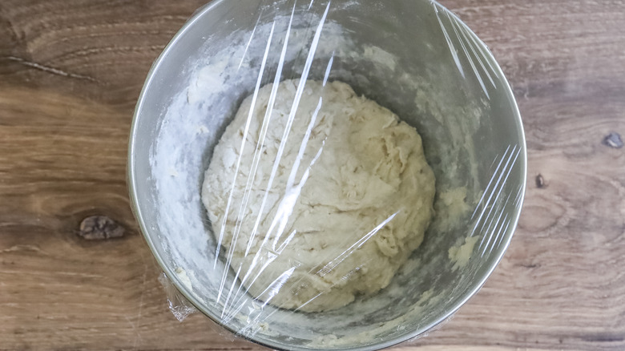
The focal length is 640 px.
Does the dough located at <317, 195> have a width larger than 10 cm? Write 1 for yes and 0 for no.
1
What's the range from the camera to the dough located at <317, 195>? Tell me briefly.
Looking through the camera, the dough located at <317, 195> is about 40.4 cm away.
